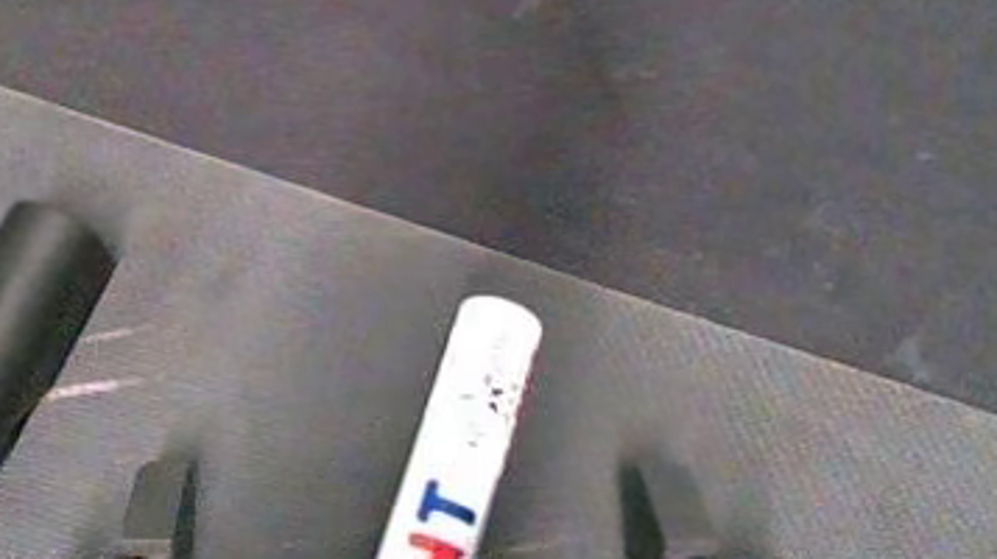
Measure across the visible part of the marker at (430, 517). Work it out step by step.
Physical span ~ 1.4 cm
Opposite edges: (395, 506), (483, 535)
Apparent span = sqrt((483 - 395)**2 + (535 - 506)**2) = 93 px
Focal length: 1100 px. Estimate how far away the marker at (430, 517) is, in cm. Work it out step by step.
Depth = focal length * physical span / apparent span = 1100 * 1.4 / 93 = 16.6 cm
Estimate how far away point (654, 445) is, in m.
0.188
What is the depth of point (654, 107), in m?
0.226
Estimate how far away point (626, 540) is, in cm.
17.9
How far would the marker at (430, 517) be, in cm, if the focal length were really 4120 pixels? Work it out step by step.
Depth = focal length * physical span / apparent span = 4120 * 1.4 / 93 = 62.0 cm
